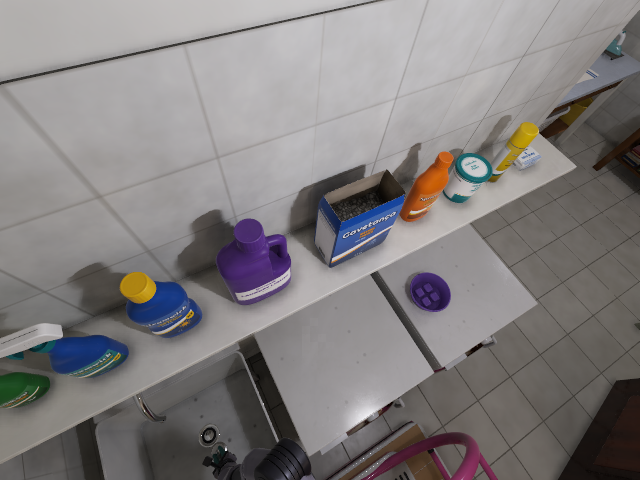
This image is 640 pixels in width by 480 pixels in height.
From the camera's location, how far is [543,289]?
98.30 inches

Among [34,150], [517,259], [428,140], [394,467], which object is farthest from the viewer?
[517,259]

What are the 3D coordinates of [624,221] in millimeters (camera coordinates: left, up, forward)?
(-2753, 167, 2881)

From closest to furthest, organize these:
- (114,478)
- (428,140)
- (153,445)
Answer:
1. (428,140)
2. (114,478)
3. (153,445)

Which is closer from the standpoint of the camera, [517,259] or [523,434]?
[523,434]

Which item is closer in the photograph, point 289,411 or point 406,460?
point 289,411

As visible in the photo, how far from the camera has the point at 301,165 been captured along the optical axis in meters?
0.715

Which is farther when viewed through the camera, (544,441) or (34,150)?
(544,441)

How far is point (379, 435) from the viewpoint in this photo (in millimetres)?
1944

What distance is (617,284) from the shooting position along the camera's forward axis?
8.420ft

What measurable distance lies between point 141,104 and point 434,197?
2.417ft

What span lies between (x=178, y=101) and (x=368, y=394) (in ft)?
4.004

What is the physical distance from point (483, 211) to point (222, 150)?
0.849m

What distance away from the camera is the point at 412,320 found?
143.0 centimetres

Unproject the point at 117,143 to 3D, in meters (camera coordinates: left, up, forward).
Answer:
(0.292, 0.139, 0.459)

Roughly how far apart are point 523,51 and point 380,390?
47.58 inches

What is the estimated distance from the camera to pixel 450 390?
209.6 cm

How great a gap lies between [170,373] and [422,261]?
121.1 centimetres

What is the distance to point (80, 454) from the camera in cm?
123.2

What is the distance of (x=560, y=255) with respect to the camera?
2.658 m

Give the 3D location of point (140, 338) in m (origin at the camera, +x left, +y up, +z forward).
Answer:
(0.436, -0.239, 0.775)

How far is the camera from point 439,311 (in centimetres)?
145.9

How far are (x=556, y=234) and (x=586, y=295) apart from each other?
0.549 m
